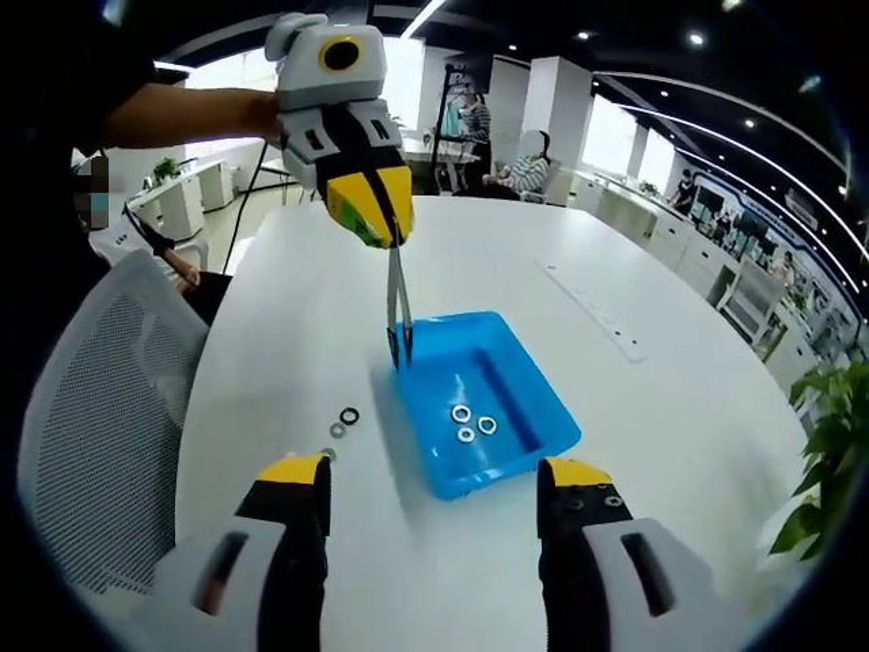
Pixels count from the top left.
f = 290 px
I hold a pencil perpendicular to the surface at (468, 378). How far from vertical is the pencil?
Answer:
0 degrees
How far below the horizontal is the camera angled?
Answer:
40 degrees
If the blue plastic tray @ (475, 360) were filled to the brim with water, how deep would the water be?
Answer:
4.9 cm
